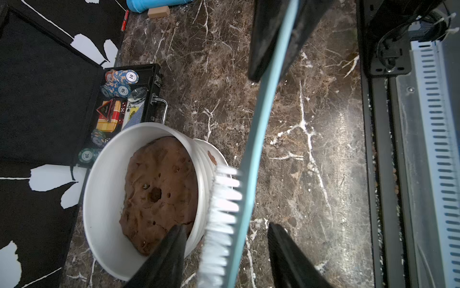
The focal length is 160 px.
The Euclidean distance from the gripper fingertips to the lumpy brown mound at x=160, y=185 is 21.6 centimeters.
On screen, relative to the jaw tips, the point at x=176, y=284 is lower.
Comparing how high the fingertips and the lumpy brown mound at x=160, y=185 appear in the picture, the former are lower.
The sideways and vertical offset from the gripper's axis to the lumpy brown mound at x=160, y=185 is 11.3 centimeters to the left and 10.3 centimeters down.
